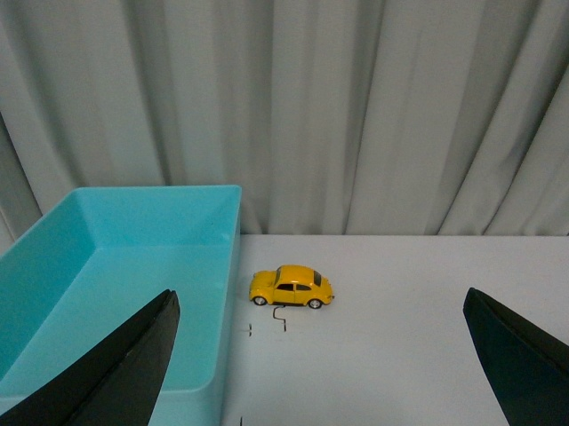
Prompt: How far does the yellow beetle toy at (291,287) sit from the large turquoise plastic bin at (160,189)?
Response: roughly 232 mm

Prompt: how far away is the yellow beetle toy at (291,287) from the camera in this shot
Response: roughly 437 mm

Prompt: Seen from the camera, which is farther off, the point at (374,233) or the point at (498,279)?
Response: the point at (374,233)

Prompt: Which is farther from the spot the photo was taken from, the point at (483,217) or the large turquoise plastic bin at (160,189)?
Response: the point at (483,217)

Prompt: depth of the point at (379,44)
Response: roughly 423 mm

Prompt: Depth of the point at (380,106) from the viewer?
Response: roughly 462 mm

Prompt: Between the point at (465,235) and the point at (68,268), which is nearer the lens?
Response: the point at (68,268)

